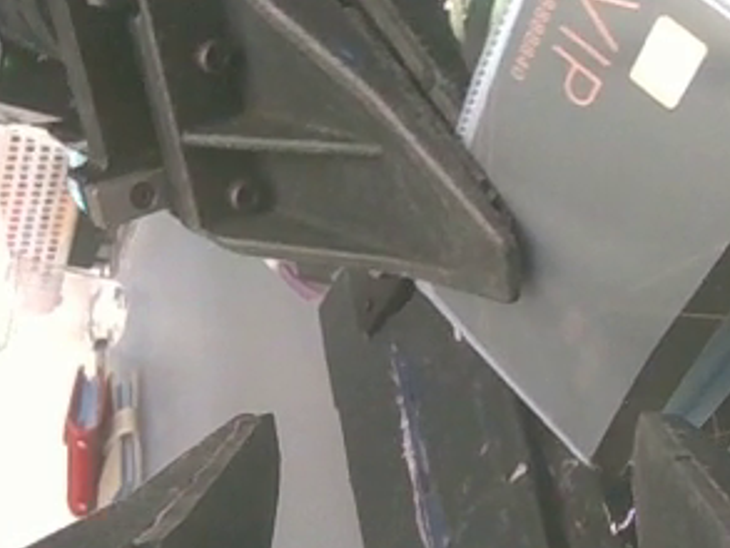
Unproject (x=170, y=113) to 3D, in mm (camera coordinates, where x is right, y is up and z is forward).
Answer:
(-38, 32, 220)

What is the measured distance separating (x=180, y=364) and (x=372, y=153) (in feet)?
2.009

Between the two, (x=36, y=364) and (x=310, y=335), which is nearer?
(x=310, y=335)

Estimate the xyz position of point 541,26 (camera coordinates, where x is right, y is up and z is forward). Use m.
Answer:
(0.027, 0.037, 0.161)

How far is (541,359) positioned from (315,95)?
0.066 m

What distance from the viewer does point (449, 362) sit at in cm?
43.5

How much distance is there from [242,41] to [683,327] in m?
0.107

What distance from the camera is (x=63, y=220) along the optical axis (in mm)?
1076

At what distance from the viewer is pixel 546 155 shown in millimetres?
170

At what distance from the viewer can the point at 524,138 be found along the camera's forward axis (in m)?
0.173

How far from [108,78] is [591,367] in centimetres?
11.5

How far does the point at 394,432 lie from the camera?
0.464m

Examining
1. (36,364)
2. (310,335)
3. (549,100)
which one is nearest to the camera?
(549,100)

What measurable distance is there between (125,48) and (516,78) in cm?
9.3

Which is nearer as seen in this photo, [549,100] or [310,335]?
[549,100]

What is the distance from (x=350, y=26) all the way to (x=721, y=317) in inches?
3.34

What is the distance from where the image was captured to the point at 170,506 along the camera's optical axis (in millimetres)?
110

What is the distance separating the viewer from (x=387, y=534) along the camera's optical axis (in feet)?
1.490

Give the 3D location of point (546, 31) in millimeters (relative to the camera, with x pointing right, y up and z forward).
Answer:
(28, 36, 161)

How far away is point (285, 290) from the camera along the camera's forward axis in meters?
0.613

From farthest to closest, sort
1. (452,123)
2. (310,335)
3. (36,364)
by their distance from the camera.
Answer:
(36,364) > (310,335) > (452,123)

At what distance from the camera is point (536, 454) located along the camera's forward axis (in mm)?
370
